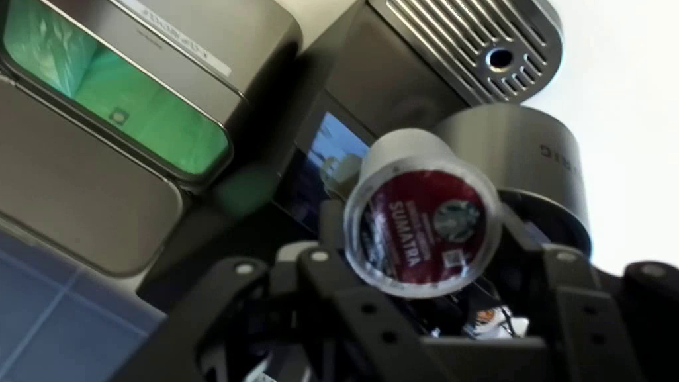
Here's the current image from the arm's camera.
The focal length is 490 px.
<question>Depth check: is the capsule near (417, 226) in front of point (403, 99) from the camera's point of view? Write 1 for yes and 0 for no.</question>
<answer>1</answer>
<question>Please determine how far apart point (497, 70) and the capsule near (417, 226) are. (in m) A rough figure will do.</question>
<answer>approximately 0.42 meters</answer>
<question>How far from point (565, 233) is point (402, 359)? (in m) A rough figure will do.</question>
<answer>approximately 0.27 meters</answer>
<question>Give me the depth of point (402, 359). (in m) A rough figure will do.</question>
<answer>approximately 0.08 meters</answer>
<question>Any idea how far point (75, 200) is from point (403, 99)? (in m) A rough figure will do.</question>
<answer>approximately 0.32 meters</answer>
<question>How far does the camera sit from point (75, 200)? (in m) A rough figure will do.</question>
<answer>approximately 0.45 meters</answer>
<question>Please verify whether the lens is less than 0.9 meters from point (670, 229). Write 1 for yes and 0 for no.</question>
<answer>1</answer>
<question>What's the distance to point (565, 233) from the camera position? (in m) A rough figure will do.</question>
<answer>approximately 0.31 meters</answer>
